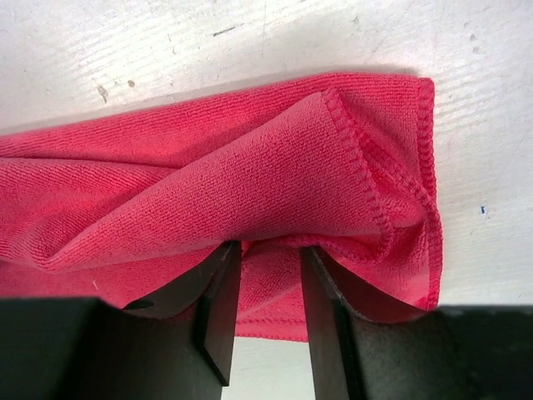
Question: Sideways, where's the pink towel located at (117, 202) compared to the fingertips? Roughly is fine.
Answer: 0.07 m left.

